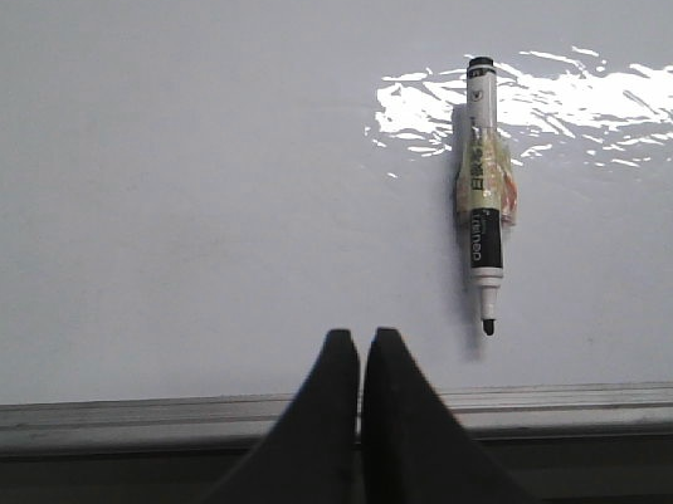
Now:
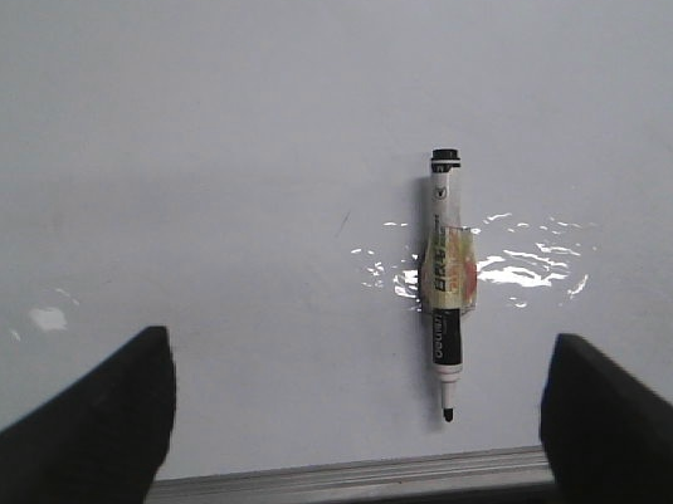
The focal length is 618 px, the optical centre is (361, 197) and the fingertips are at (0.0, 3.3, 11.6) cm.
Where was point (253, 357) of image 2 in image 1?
[275, 271]
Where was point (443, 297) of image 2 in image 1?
[481, 196]
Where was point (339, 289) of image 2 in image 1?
[368, 207]
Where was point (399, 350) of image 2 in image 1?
[433, 270]
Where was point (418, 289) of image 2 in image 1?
[453, 207]
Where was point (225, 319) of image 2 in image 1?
[248, 230]
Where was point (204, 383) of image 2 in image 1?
[221, 296]
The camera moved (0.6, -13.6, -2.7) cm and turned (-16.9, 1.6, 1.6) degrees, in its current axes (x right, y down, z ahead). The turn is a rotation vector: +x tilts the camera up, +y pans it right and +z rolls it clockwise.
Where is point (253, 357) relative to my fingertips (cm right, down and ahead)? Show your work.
Match in image 1: (275, 271)
Lens distortion: small
Without the rotation = (275, 271) rotated by (16.9, -1.6, -1.6) degrees = (256, 90)
Disparity in y = 90 − 357 = -267 px
Pixels from centre = 90 − 197 = -107 px
Depth = (focal length × move down − pixels from centre × move ahead) ÷ disparity = (618 × (-13.6) − (-107) × (-2.7)) ÷ (-267) = (-8404.8 − 288.9) ÷ (-267) = -8693.7 ÷ (-267) = 32.6 cm
Right of the camera = (x − centre x) × depth ÷ focal length = (253 − 361) × 32.6 ÷ 618 = -5.7 cm
Down from the camera = (y − centre y) × depth ÷ focal length = (357 − 197) × 32.6 ÷ 618 = 8.4 cm
From the fingertips = (right, down, depth) − fingertips = (-5.7, 8.4, 32.6) − (0.0, 3.3, 11.6) = (-5.7, 5.1, 21.0) cm
Would closing now pinch that exact spot? no
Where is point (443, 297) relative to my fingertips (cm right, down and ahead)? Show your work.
Match in image 1: (481, 196)
Lens distortion: small
Without the rotation = (481, 196) rotated by (16.9, -1.6, -1.6) degrees = (465, 5)
Disparity in y = 5 − 297 = -292 px
Pixels from centre = 5 − 197 = -192 px
Depth = (focal length × move down − pixels from centre × move ahead) ÷ disparity = (618 × (-13.6) − (-192) × (-2.7)) ÷ (-292) = (-8404.8 − 518.4) ÷ (-292) = -8923.2 ÷ (-292) = 30.6 cm
Right of the camera = (x − centre x) × depth ÷ focal length = (443 − 361) × 30.6 ÷ 618 = 4.1 cm
Down from the camera = (y − centre y) × depth ÷ focal length = (297 − 197) × 30.6 ÷ 618 = 5.0 cm
From the fingertips = (right, down, depth) − fingertips = (4.1, 5.0, 30.6) − (0.0, 3.3, 11.6) = (4.1, 1.7, 19.0) cm
Would closing now pinch that exact spot? no
